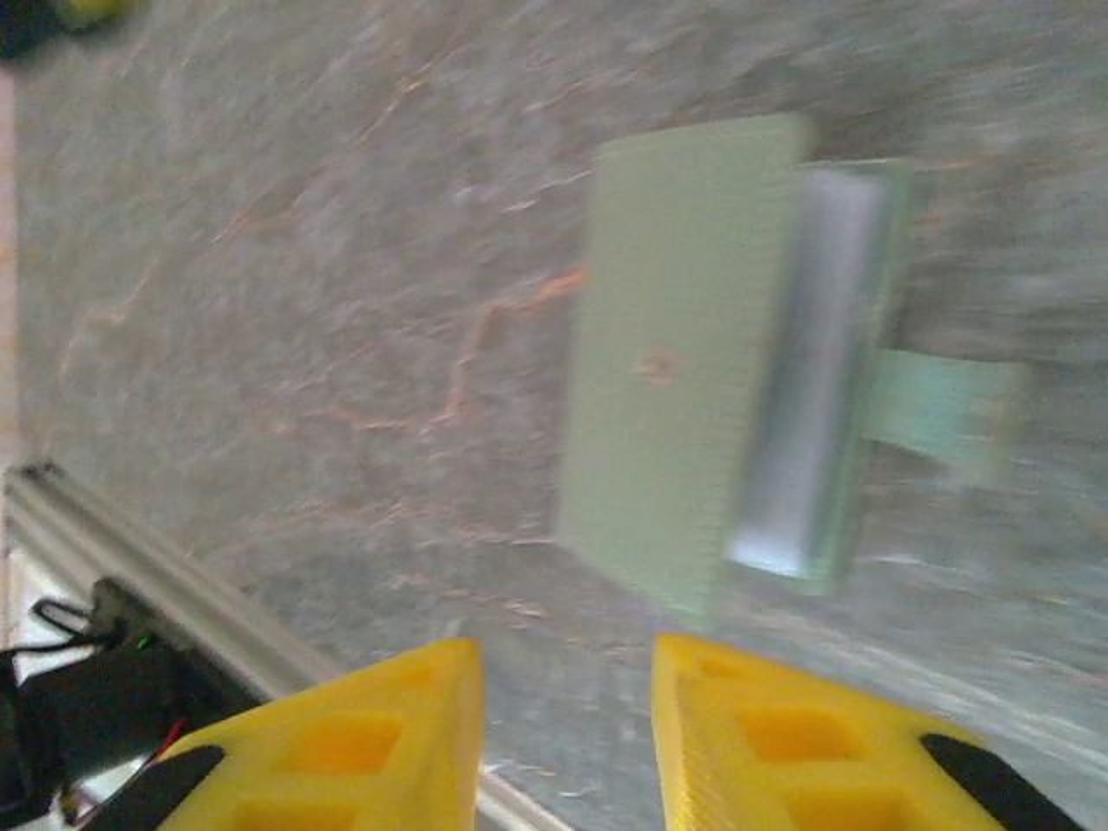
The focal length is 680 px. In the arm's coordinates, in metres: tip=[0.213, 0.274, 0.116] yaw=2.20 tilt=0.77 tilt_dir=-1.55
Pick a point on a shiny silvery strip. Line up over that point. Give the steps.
Shiny silvery strip: at (809, 390)
Going straight down, the gripper lands at: (808, 532)
Error right in the picture: about -0.001 m
Error up in the picture: about 0.036 m
Picture right, in the arm's axes = (cos(yaw), sin(yaw)) = (cos(2.20), sin(2.20)) = (-0.589, 0.808)
Picture up, in the arm's axes = (-sin(yaw), cos(yaw)) = (-0.808, -0.589)
Move = error right * picture right + error up * picture up = -0.001 * (-0.589, 0.808) + 0.036 * (-0.808, -0.589) = (-0.028, -0.022) m
New position = tip + move = (0.213, 0.274) + (-0.028, -0.022) = (0.185, 0.252) m
Distance to move = sqrt((-0.028)^2 + (-0.022)^2) = 0.036 m
Lined up to begin with (within 0.02 m)? 0.036 >= 0.02, so no
